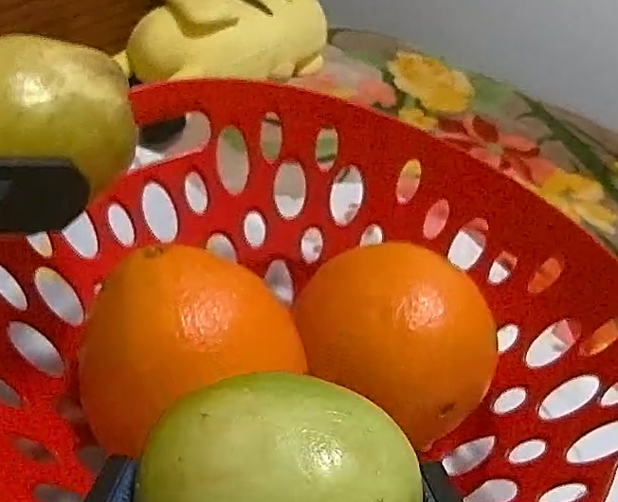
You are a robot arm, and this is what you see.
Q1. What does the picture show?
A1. A gripper holds a green fruit over a red basket with two oranges in it, with another greenish fruit at the left and a yellow object behind on a floral surface.

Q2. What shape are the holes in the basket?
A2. The holes are mostly oval.

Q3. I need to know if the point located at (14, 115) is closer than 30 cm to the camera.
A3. yes

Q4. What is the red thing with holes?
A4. A plastic basket

